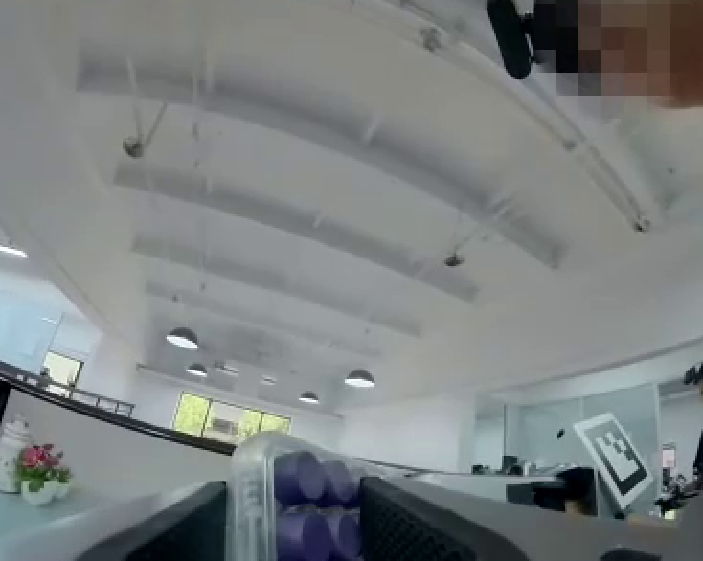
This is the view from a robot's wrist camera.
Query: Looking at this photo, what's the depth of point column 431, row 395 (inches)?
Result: 187.5
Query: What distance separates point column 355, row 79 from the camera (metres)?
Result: 2.200
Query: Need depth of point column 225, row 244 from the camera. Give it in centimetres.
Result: 419.7
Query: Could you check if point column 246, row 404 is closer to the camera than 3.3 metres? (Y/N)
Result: N
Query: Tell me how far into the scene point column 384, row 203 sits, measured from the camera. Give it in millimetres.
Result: 3397
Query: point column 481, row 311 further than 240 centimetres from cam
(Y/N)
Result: Y
